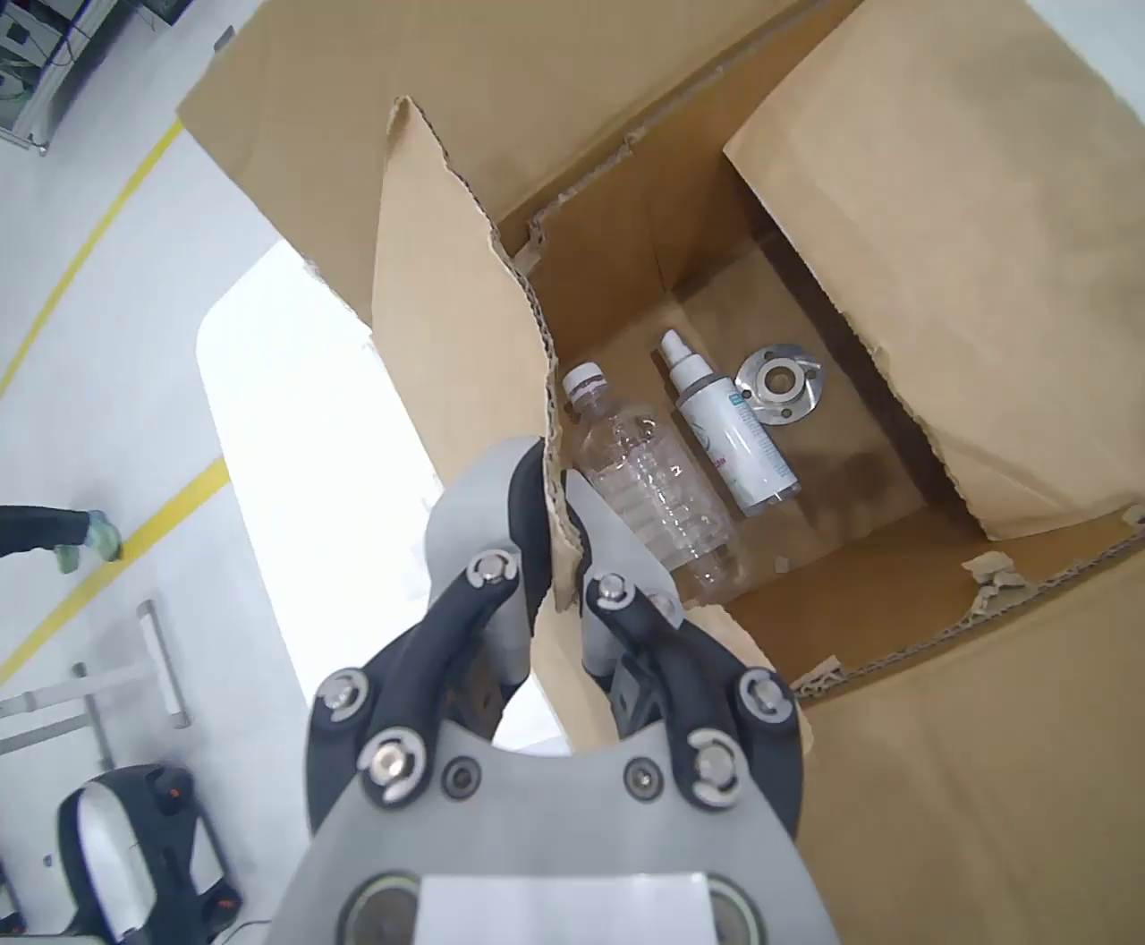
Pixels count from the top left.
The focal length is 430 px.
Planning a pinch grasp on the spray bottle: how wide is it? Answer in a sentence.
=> The physical width of the spray bottle comes out to 1.5 in.
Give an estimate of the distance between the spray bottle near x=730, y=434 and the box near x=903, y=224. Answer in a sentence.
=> The real-world distance between the spray bottle and the box is approximately 5.4 in.
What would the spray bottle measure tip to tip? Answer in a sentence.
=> From one end to the other, the spray bottle is roughly 5.7 in.
